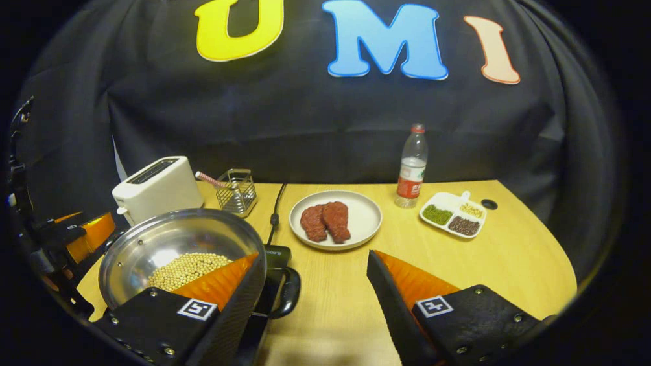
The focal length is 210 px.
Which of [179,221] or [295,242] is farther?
[295,242]

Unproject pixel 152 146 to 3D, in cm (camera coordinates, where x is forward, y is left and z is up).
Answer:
(57.6, 65.2, 14.9)

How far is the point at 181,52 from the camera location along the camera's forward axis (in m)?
0.434

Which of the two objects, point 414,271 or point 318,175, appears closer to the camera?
point 414,271

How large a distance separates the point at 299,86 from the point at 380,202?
0.421 meters

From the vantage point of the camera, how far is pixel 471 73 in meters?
0.429

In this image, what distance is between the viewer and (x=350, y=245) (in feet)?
1.222

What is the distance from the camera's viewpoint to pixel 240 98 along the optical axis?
52.9 centimetres

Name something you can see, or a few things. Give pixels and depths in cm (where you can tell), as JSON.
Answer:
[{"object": "cable", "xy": [275, 216]}, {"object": "wooden table", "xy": [480, 271]}, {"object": "white toaster", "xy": [155, 190], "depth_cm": 32.4}, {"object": "water bottle", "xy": [411, 167]}, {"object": "steel pot", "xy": [155, 243], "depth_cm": 22.6}, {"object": "wire utensil holder", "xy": [236, 190]}]

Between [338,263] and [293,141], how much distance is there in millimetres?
404

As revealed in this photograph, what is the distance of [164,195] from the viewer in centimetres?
35.0

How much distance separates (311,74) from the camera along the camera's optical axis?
0.494 m

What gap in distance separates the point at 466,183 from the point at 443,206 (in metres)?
0.218

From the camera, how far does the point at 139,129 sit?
53.1cm

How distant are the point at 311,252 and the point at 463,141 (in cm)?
56.7

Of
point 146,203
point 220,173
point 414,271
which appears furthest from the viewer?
point 220,173

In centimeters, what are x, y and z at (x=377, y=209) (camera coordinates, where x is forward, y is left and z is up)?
(46.5, -12.0, -7.0)

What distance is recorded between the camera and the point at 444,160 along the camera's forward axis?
0.577 meters
